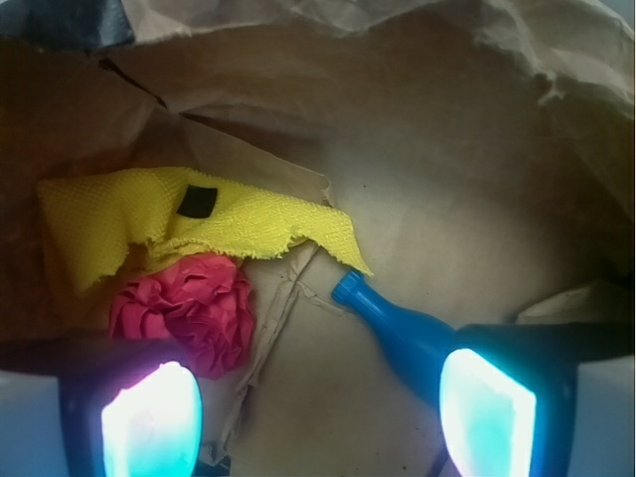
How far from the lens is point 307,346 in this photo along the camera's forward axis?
14.8cm

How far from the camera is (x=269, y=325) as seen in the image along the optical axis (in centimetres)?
14.8

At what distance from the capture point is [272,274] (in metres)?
0.151

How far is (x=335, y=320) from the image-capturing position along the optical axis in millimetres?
148

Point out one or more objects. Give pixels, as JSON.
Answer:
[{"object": "blue bottle", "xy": [397, 323]}, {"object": "paper bag", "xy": [438, 119]}, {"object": "yellow cloth", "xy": [150, 233]}]

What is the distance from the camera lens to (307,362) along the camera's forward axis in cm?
14.8

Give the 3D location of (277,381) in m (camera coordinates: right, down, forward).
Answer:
(-0.011, 0.062, 0.147)

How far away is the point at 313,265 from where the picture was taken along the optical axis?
0.151m

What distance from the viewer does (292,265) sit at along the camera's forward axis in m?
0.151

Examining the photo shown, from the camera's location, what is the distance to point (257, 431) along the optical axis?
0.476ft

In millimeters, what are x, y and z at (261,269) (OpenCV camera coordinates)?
(-19, 12, 151)
